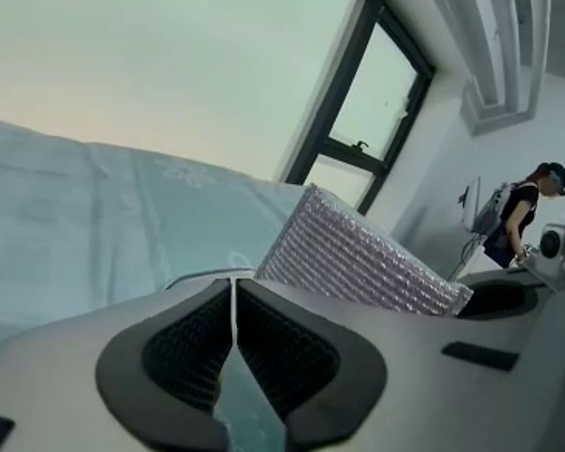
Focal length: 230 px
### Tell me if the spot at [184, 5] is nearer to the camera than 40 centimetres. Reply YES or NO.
NO.

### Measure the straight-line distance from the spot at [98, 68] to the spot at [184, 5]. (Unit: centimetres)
39.7 centimetres.

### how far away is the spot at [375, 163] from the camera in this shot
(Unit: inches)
67.3 inches.

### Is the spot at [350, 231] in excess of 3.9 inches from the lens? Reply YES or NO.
YES.

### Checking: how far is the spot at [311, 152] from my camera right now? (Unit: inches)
47.4 inches.

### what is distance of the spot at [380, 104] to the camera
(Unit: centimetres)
138.7 centimetres.

